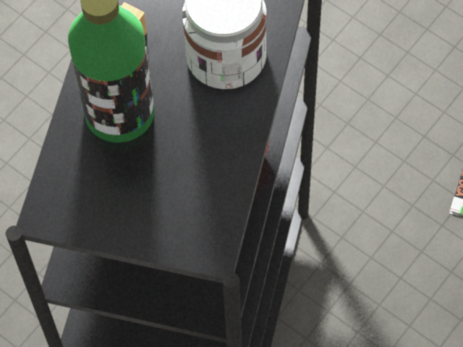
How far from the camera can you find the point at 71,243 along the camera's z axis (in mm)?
1313

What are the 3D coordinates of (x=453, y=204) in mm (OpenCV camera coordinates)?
(294, 42, 2001)

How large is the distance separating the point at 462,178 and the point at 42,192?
83.1 centimetres

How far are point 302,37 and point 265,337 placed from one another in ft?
1.62

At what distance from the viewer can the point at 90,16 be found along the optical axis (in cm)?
119.8

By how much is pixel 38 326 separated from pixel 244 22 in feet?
2.54

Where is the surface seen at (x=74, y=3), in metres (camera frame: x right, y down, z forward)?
(-0.225, -0.243, 2.161)

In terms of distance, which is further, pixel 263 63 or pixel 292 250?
pixel 292 250

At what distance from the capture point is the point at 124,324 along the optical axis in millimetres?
1607

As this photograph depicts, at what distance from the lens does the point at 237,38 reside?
1.30 meters

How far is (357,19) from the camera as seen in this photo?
2141mm

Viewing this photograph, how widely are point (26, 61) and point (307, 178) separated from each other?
18.67 inches

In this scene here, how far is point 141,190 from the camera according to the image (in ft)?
4.38

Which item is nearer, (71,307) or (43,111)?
(71,307)

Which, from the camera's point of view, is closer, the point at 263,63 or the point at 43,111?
the point at 263,63

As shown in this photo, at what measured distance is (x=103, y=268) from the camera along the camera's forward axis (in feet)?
4.82

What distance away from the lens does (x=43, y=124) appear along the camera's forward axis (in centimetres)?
207.7

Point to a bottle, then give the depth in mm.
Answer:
(111, 70), 1240 mm
